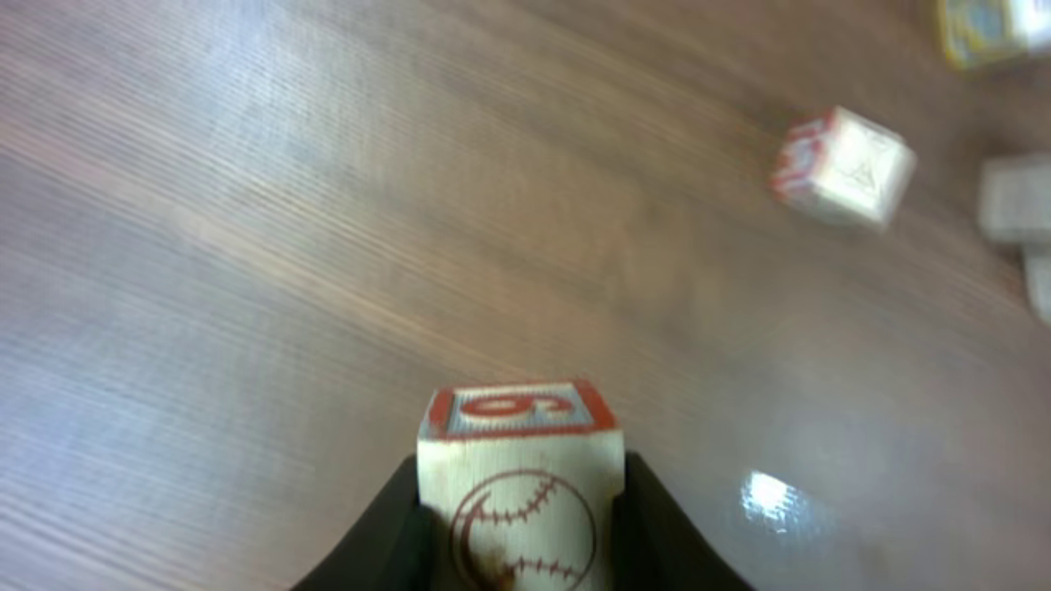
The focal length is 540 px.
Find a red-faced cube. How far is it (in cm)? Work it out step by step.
Location: (519, 444)
Edge pixels: (419, 485), (623, 485)
Size in pixels = 623 - 419 = 204 px
Physical size ≈ 3.0 cm
Depth = focal length * physical size / size in pixels = 540 * 3.0 / 204 = 7.9 cm
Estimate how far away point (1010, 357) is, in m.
0.239
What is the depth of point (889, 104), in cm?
22.2
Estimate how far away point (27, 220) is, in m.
0.195
